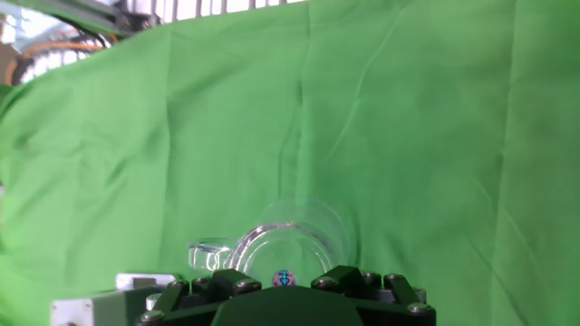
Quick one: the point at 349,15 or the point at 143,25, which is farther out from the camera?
the point at 143,25
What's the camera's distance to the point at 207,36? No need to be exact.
about 47 cm
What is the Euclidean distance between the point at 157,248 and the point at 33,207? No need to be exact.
about 29 cm
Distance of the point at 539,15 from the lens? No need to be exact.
about 30 cm
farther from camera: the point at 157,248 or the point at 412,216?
the point at 157,248
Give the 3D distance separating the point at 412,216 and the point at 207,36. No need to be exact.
about 30 cm
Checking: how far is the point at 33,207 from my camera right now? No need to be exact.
about 65 cm
